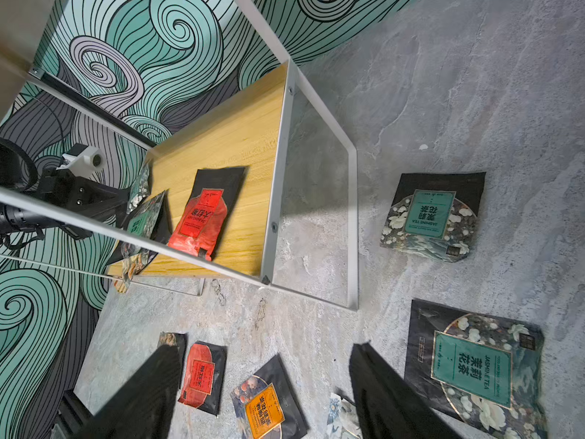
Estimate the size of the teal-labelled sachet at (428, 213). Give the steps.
Actual size ~ 4.7 cm
Opposite edges: (423, 235), (435, 190)
Size in the image = sqrt((435 - 423)**2 + (235 - 190)**2) = 47 px
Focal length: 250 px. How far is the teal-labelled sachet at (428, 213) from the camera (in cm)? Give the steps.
Depth = focal length * actual size / size in the image = 250 * 4.7 / 47 = 25.0 cm
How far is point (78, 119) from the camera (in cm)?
74.0
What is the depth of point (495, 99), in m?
0.256
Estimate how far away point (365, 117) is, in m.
0.351
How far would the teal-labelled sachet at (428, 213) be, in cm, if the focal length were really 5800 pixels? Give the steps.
Depth = focal length * actual size / size in the image = 5800 * 4.7 / 47 = 580.0 cm
